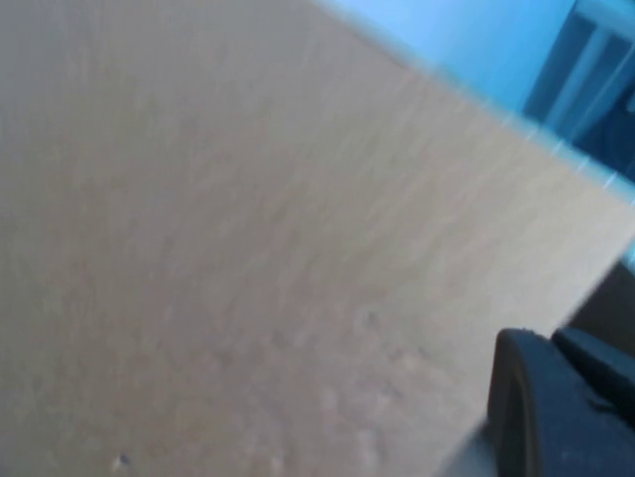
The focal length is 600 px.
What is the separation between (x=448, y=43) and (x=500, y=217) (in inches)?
20.06

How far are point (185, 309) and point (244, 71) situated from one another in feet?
0.515

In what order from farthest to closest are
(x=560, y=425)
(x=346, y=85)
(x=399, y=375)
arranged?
(x=346, y=85) > (x=399, y=375) > (x=560, y=425)

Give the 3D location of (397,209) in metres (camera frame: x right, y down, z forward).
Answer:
(0.042, -0.016, 0.320)

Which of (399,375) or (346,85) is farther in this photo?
(346,85)

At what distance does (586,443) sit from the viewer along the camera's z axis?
7.7 centimetres

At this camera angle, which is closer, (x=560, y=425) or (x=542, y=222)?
(x=560, y=425)

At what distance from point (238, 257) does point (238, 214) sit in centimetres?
2.6

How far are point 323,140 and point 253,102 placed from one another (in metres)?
0.044

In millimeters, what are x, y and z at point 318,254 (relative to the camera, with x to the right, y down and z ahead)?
(0, 8, 294)

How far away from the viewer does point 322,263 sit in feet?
0.957

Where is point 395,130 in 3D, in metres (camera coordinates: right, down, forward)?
(0.045, -0.063, 0.351)

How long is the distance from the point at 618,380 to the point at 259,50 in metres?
0.313

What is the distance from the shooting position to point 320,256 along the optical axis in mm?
294

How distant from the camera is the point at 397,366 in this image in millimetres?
261

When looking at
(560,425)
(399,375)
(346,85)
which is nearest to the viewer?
(560,425)

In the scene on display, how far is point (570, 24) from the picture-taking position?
3.239 ft

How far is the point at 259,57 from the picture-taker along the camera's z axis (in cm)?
36.2

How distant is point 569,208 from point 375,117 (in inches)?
4.65

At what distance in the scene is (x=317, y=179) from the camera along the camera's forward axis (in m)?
0.324

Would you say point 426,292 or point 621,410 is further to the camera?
point 426,292

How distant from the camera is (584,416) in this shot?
0.083 meters

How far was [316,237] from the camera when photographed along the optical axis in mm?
301
